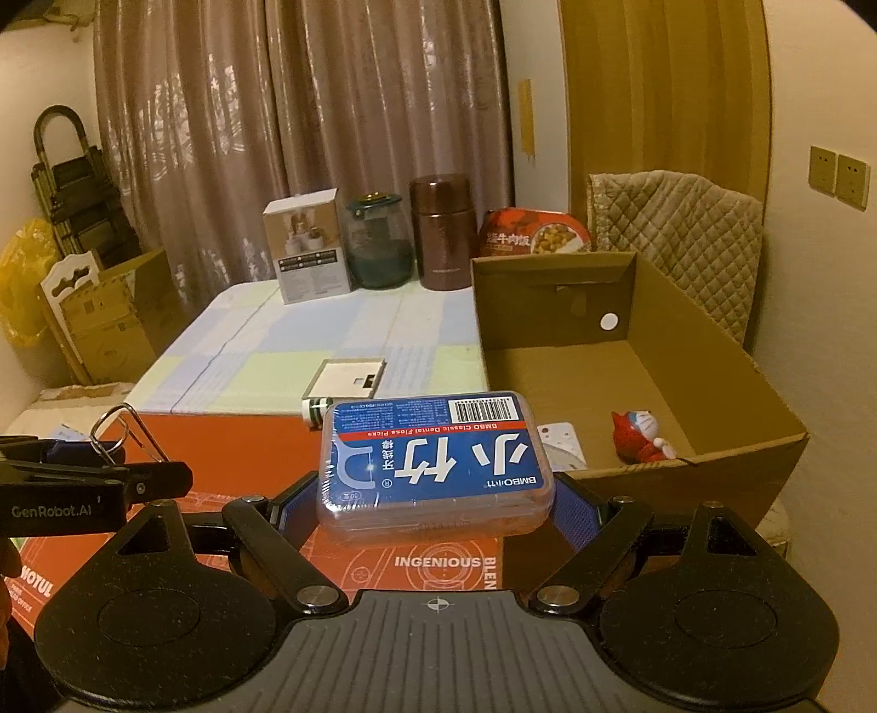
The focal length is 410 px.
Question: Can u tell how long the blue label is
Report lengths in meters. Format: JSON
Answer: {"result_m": 0.067}

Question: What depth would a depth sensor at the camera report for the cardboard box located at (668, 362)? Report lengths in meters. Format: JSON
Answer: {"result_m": 0.402}

